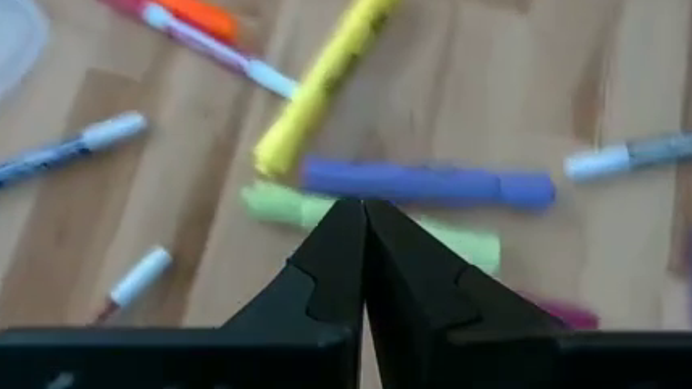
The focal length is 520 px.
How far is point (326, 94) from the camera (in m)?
0.258
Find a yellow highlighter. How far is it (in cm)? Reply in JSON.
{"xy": [329, 73], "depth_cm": 25.8}
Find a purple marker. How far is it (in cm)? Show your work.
Location: (428, 183)
Edge pixels: (300, 177), (556, 193)
Apparent span = √((556 − 300)² + (193 − 177)²) = 256 px
Actual span ≈ 12.1 cm
Distance = focal length × actual span / apparent span = 520 × 12.1 / 256 = 24.6 cm
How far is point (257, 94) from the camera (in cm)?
27.0
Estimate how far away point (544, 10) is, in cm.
28.6
